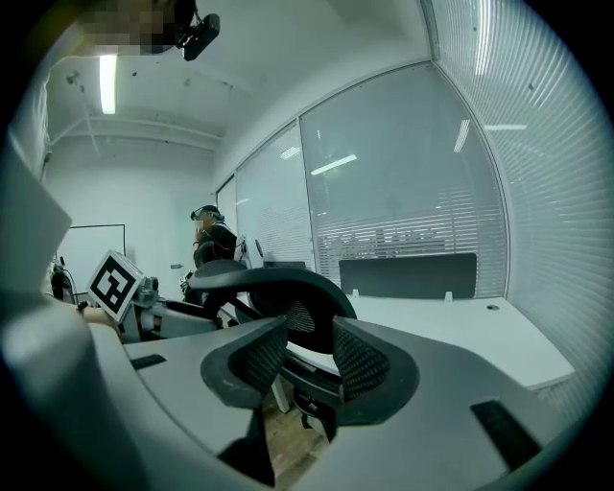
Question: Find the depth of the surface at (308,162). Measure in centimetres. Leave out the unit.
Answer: 111.2

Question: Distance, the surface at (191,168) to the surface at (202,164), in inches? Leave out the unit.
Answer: 10.6

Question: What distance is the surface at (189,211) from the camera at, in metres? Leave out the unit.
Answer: 2.242

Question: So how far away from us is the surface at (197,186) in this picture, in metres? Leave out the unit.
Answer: 2.354

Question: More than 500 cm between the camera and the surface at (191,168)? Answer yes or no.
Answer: No

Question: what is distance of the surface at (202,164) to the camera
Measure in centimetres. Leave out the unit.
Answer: 242.7

